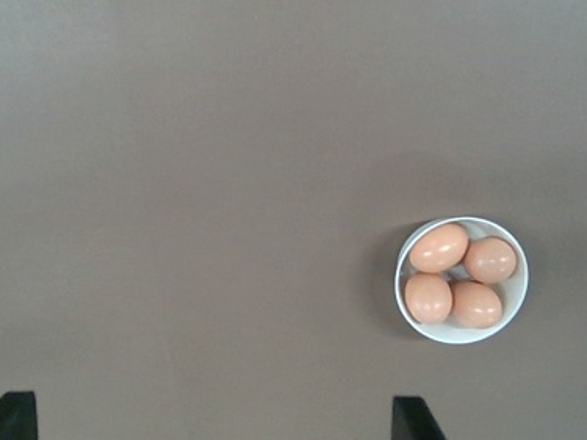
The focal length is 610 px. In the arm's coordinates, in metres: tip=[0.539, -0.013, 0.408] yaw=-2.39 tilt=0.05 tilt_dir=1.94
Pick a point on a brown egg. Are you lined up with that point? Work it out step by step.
Brown egg: at (440, 248)
Going straight down, the gripper lands at: (251, 179)
Gap right in the picture: about 0.168 m
Gap up in the picture: about -0.058 m
Picture right, in the arm's axes = (cos(yaw), sin(yaw)) = (cos(-2.39), sin(-2.39)) = (-0.731, -0.683)
Picture up, in the arm's axes = (-sin(yaw), cos(yaw)) = (0.683, -0.731)
Move = gap right * picture right + gap up * picture up = 0.168 * (-0.731, -0.683) + (-0.058) * (0.683, -0.731) = (-0.162, -0.072) m
New position = tip + move = (0.539, -0.013) + (-0.162, -0.072) = (0.377, -0.085) m
Length of the move = sqrt((-0.162)^2 + (-0.072)^2) = 0.177 m
Lined up (within 0.02 m)? 0.177 >= 0.02, so no
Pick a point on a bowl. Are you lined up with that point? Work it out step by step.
Bowl: at (511, 290)
Going straight down, the gripper lands at: (251, 179)
Gap right in the picture: about 0.231 m
Gap up in the picture: about -0.097 m
Picture right, in the arm's axes = (cos(yaw), sin(yaw)) = (cos(-2.39), sin(-2.39)) = (-0.731, -0.683)
Picture up, in the arm's axes = (-sin(yaw), cos(yaw)) = (0.683, -0.731)
Move = gap right * picture right + gap up * picture up = 0.231 * (-0.731, -0.683) + (-0.097) * (0.683, -0.731) = (-0.235, -0.087) m
New position = tip + move = (0.539, -0.013) + (-0.235, -0.087) = (0.304, -0.100) m
Length of the move = sqrt((-0.235)^2 + (-0.087)^2) = 0.251 m
Lined up (within 0.02 m)? 0.251 >= 0.02, so no
